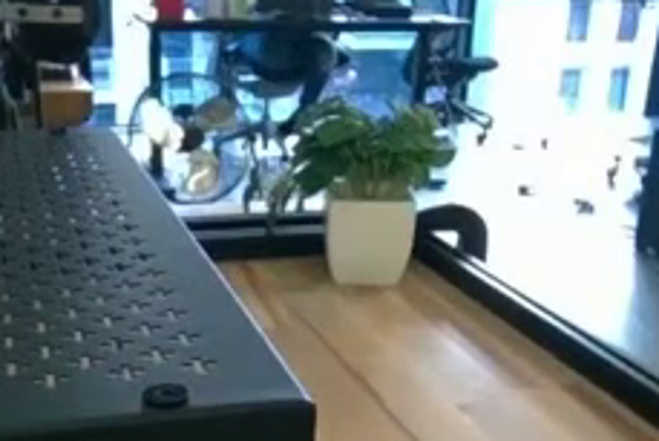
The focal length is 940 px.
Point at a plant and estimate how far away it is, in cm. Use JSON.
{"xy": [375, 154], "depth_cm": 66.8}
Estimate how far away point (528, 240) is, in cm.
390.4
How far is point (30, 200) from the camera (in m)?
0.334
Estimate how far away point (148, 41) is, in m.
4.011
